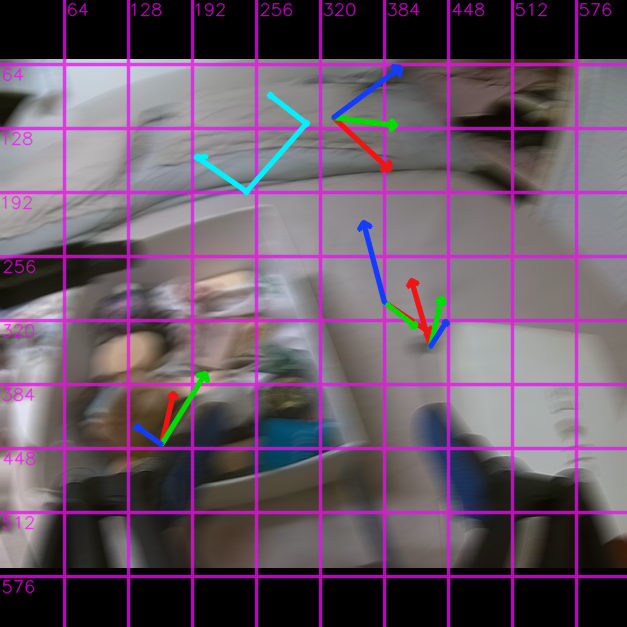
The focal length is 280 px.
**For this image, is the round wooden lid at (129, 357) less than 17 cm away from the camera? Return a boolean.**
false

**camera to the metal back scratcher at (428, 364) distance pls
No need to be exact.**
32 cm

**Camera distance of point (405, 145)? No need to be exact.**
73 cm

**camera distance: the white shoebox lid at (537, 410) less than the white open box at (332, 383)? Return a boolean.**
false

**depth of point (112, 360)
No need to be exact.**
23 cm

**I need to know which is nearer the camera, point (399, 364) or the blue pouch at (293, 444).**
the blue pouch at (293, 444)

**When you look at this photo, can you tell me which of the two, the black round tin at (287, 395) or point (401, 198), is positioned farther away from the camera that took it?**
point (401, 198)

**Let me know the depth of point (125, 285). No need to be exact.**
34 cm

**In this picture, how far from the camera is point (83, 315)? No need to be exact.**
26 cm

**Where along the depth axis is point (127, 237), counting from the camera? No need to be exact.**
56 cm

